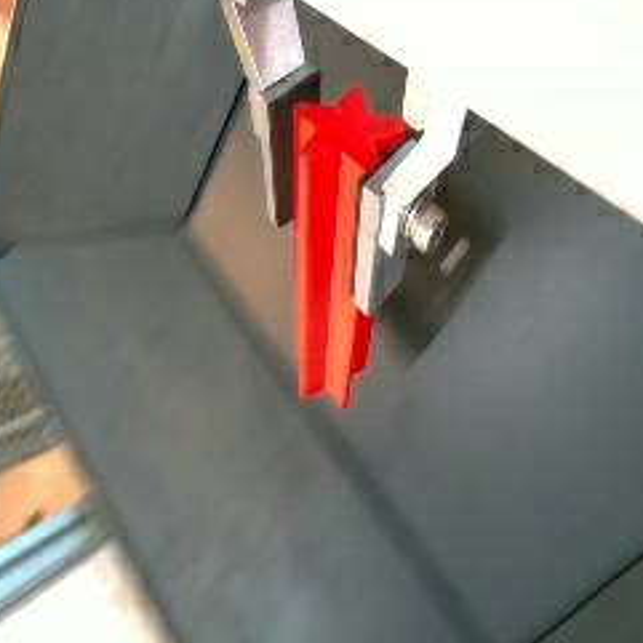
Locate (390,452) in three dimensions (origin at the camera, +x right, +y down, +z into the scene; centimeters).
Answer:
(7.0, 10.0, 42.4)

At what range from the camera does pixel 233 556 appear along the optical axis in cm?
40.2

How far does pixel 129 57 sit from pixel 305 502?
390 millimetres

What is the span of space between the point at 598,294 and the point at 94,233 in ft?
1.735

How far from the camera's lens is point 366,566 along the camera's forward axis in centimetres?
41.1

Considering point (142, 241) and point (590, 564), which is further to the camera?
point (142, 241)

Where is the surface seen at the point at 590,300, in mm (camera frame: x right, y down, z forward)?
(216, -13, 335)

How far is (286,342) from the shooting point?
46.8cm

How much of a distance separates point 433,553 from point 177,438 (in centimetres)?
27.6

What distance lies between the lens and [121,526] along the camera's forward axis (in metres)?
0.402

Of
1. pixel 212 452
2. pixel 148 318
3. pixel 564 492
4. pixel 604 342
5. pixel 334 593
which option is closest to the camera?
pixel 604 342

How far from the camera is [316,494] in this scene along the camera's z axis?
1.402ft

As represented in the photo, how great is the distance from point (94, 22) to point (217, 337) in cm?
26.9

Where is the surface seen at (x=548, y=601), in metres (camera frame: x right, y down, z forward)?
(0.202, 0.187, 0.371)

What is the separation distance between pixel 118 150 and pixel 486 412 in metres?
0.439

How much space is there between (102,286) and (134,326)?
0.191ft

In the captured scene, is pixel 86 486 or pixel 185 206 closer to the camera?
pixel 86 486

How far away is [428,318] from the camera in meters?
0.387

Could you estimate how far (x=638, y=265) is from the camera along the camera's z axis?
0.320 m

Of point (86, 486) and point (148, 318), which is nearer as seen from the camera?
point (86, 486)

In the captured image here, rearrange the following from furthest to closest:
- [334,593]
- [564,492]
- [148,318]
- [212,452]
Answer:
1. [148,318]
2. [212,452]
3. [334,593]
4. [564,492]

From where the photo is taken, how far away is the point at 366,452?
0.436 meters

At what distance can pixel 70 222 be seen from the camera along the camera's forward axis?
1.599 ft
